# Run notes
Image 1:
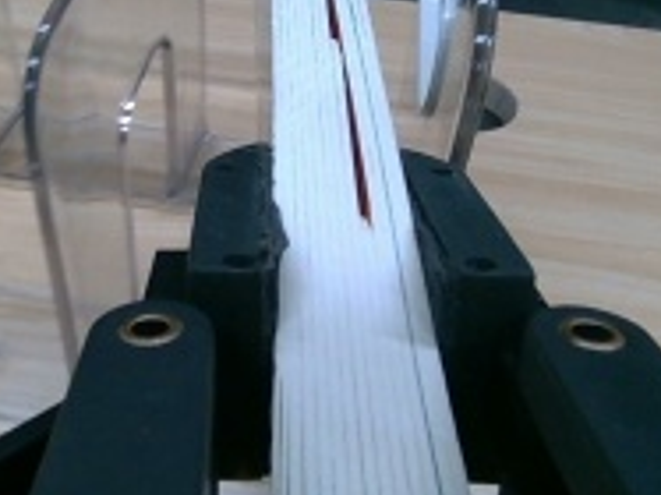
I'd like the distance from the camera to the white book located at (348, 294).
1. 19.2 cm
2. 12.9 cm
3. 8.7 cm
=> 3
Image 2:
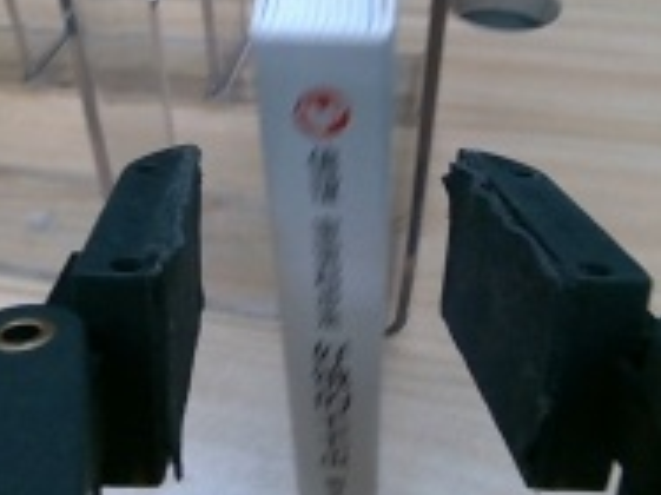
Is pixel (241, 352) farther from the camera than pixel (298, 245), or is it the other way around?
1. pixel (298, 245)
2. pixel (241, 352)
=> 2
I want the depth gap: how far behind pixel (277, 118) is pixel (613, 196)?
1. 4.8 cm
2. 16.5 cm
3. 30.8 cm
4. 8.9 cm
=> 2
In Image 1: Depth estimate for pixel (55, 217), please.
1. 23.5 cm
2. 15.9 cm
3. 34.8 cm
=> 2
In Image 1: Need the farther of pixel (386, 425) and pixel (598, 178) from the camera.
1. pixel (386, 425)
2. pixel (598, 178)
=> 2
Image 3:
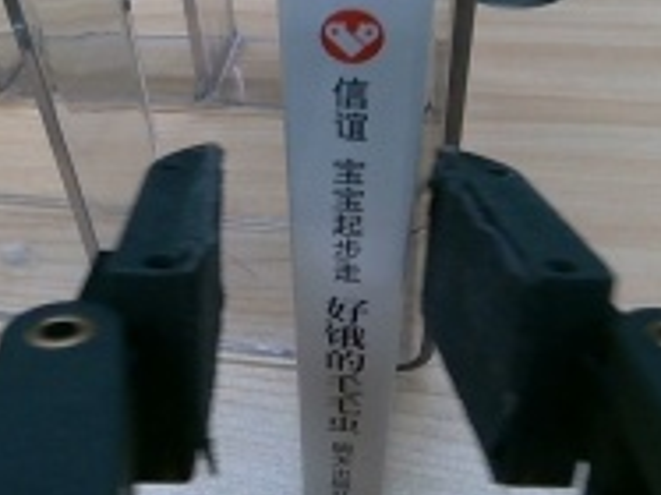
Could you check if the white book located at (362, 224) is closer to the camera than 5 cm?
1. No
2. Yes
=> 1
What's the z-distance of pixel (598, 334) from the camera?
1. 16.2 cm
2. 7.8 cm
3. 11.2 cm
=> 2
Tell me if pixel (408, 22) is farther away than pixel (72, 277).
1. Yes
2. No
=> 2
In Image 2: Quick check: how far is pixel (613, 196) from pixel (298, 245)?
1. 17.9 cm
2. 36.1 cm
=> 1
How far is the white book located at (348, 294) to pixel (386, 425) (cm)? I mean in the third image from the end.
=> 1.6 cm
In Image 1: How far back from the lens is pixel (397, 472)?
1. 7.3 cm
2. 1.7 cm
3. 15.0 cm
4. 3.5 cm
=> 1
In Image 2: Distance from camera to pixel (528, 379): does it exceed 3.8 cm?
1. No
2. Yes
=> 2
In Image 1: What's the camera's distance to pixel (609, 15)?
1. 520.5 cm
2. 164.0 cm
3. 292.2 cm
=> 2
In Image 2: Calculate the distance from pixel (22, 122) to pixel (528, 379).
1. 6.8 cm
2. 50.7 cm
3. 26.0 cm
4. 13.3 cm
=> 3
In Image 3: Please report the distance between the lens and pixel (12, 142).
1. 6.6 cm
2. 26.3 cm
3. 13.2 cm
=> 2
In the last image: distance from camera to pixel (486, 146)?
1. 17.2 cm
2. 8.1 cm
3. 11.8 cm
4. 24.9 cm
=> 4
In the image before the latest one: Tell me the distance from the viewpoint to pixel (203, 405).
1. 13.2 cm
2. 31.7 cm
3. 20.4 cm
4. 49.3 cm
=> 3
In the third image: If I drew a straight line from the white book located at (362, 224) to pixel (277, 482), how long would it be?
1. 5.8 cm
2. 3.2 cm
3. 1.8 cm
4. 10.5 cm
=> 4
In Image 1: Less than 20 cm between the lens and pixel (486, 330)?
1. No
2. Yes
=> 2
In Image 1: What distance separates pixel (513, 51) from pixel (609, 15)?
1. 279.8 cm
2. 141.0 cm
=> 2
